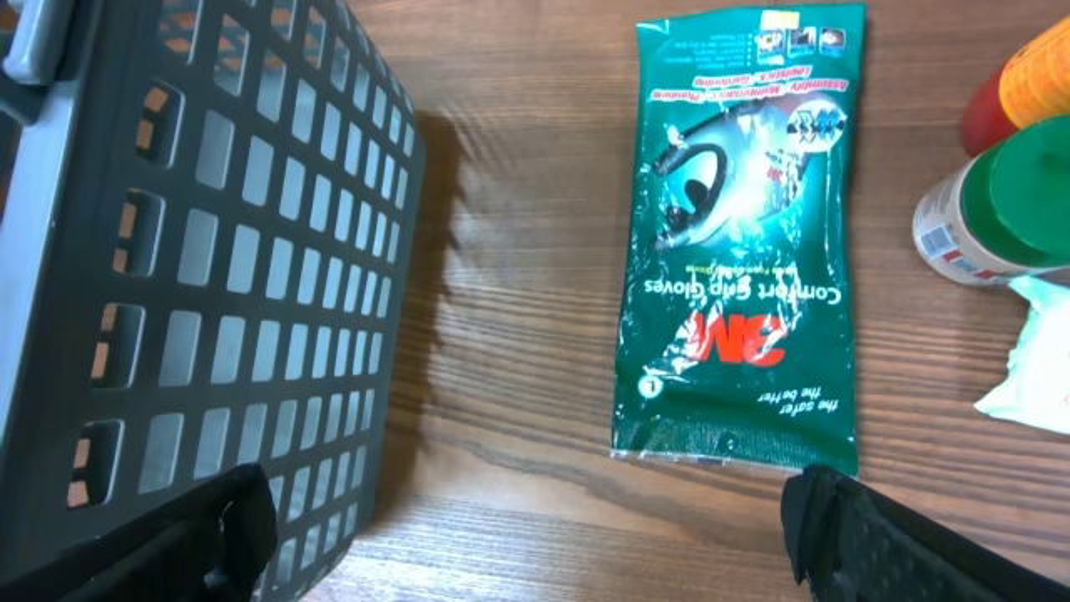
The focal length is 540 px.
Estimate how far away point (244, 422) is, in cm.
22.7
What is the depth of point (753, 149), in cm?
33.9
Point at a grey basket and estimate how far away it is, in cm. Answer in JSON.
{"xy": [218, 174], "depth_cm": 19.7}
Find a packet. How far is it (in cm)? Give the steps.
Location: (738, 331)
Edges: (630, 236), (844, 239)
Size in the image = sqrt((844 - 630)^2 + (239 - 236)^2) = 214 px
True size ≈ 12.6 cm
Distance from the camera = focal length * true size / size in the image = 540 * 12.6 / 214 = 31.8 cm
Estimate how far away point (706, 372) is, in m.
0.33
